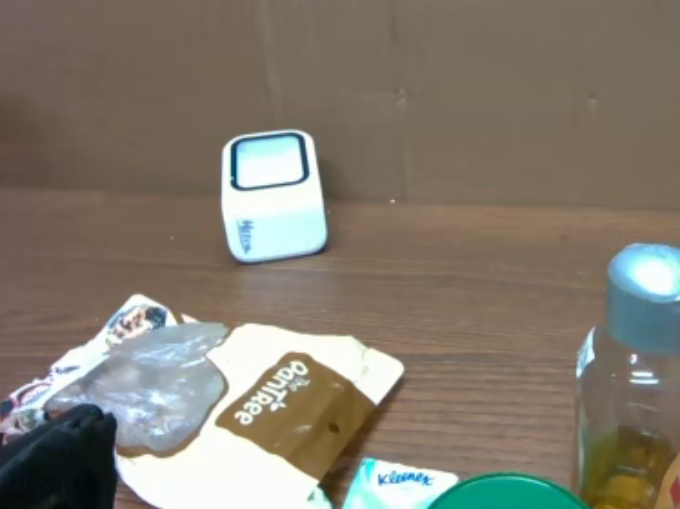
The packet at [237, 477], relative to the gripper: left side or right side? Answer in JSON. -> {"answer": "left"}
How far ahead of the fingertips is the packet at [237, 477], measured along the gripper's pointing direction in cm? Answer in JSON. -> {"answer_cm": 12.5}
